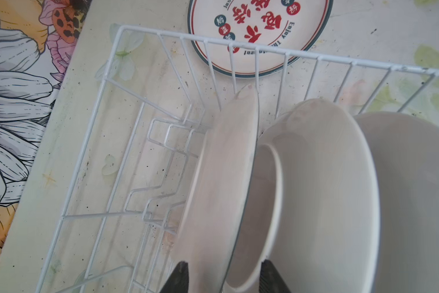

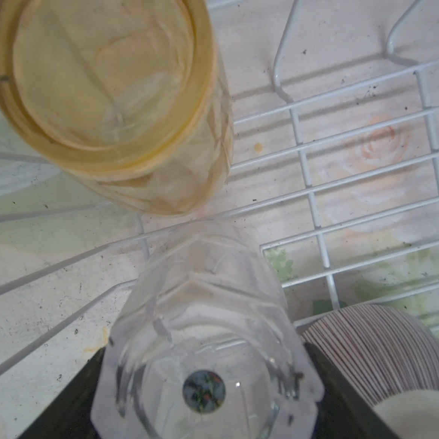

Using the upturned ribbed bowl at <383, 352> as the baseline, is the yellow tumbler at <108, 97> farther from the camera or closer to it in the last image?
closer
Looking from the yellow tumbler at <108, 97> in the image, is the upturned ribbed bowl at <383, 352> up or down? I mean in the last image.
down
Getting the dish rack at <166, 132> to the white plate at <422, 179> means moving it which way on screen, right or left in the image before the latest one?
right
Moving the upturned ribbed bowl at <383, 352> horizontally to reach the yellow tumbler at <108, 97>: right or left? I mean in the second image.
left
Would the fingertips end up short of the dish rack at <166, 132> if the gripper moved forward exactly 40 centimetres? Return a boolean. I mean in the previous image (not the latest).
false
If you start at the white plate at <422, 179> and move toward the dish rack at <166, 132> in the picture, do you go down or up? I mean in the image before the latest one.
up
